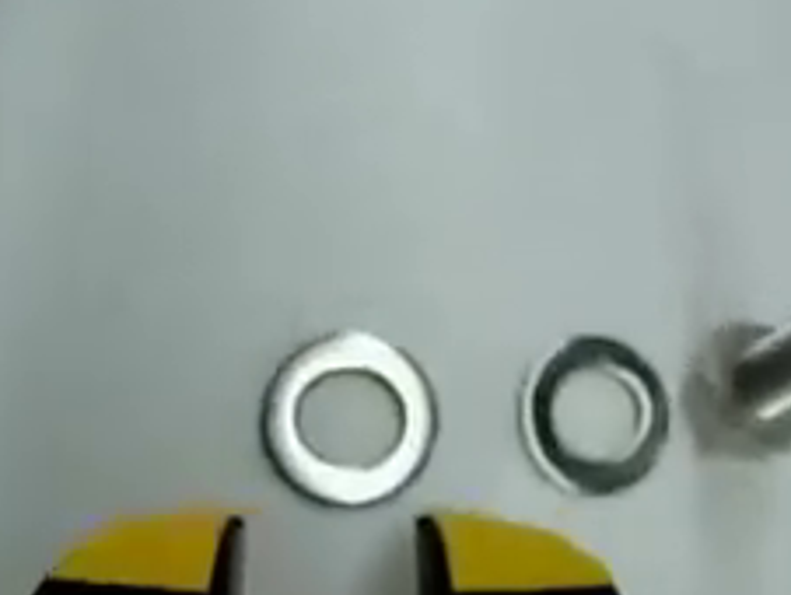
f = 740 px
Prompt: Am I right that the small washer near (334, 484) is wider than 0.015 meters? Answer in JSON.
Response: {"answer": true}

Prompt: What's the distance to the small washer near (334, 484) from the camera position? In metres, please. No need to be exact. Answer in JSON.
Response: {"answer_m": 0.14}

